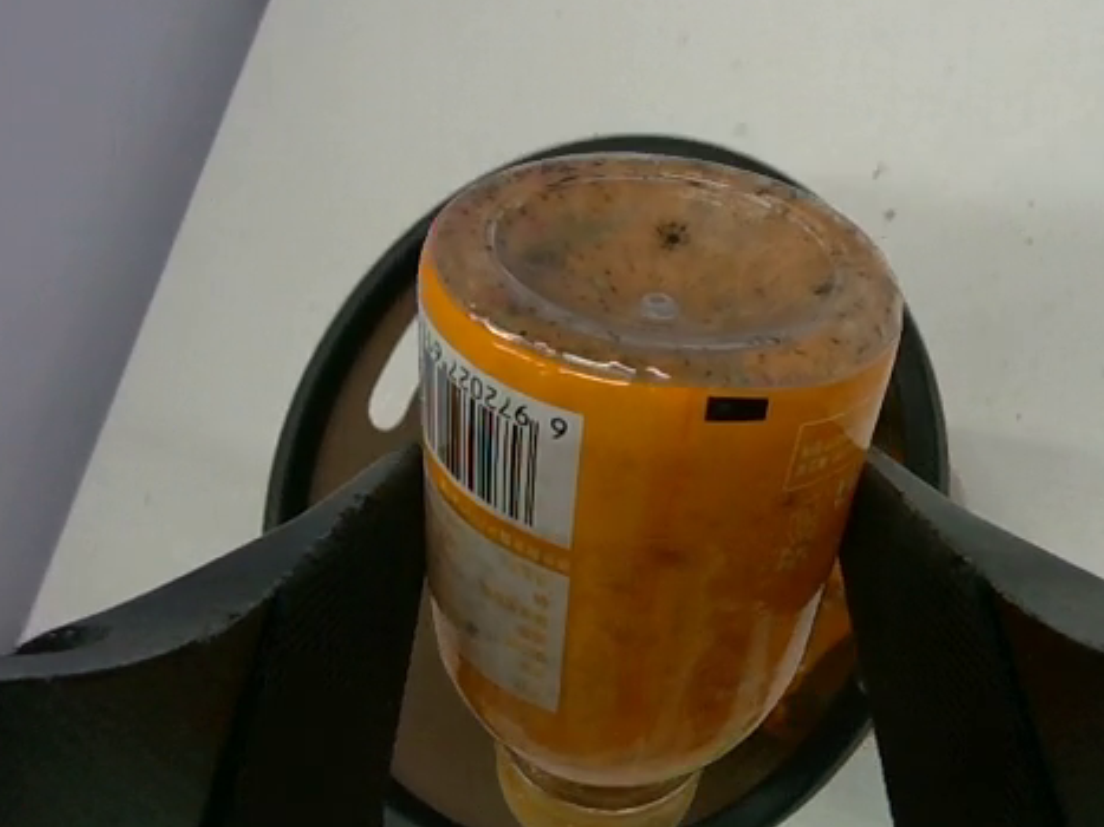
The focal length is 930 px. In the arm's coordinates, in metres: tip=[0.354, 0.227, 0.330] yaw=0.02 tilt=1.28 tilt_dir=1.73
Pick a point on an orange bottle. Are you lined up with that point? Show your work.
Orange bottle: pixel (641, 502)
Where the gripper would land if lowered straight down: (636, 438)
Gap right in the image: about 0.019 m
Gap up in the image: about -0.017 m
Image right, in the arm's axes = (cos(yaw), sin(yaw)) = (cos(0.02), sin(0.02)) = (1.000, 0.020)
Image up, in the arm's axes = (-sin(yaw), cos(yaw)) = (-0.020, 1.000)
Move = gap right * image right + gap up * image up = 0.019 * (1.000, 0.020) + (-0.017) * (-0.020, 1.000) = (0.019, -0.017) m
New position = tip + move = (0.354, 0.227) + (0.019, -0.017) = (0.373, 0.210) m
Length of the move = sqrt(0.019^2 + (-0.017)^2) = 0.025 m
Lined up (within 0.02 m)? 0.025 >= 0.02, so no
